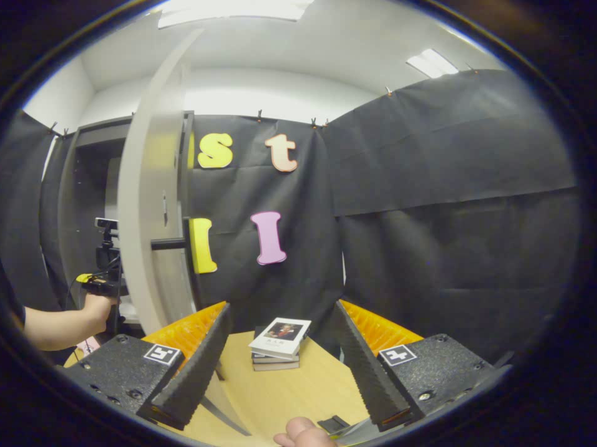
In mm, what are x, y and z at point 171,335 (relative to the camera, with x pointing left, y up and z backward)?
(70, -72, -77)

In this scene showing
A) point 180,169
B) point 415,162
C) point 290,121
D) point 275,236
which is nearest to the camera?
point 180,169

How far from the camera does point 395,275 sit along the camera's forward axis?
0.799 m

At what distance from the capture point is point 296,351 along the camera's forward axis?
49.6 cm

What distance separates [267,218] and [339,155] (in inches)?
23.87

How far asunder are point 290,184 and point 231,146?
0.419m

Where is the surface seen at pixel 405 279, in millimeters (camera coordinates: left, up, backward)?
(-475, -271, -751)

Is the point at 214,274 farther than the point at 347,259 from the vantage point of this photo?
No

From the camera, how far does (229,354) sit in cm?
51.3

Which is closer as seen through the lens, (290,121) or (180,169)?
(180,169)

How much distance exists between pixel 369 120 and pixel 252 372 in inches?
53.58

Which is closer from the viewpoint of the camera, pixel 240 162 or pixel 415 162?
pixel 415 162

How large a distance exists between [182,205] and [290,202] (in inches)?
26.32

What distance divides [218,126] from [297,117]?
55.3cm

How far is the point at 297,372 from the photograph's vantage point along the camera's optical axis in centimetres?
45.3

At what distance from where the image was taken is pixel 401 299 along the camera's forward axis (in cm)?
75.3

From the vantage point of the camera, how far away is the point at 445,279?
591mm

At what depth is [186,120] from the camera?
1.357 feet

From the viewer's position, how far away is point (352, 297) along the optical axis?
998 mm

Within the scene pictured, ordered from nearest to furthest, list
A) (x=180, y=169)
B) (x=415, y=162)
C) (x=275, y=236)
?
1. (x=180, y=169)
2. (x=415, y=162)
3. (x=275, y=236)

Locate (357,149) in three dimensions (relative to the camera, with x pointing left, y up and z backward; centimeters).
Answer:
(-32.8, 45.6, -98.6)

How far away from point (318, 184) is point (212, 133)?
712 millimetres

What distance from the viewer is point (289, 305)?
0.903 m
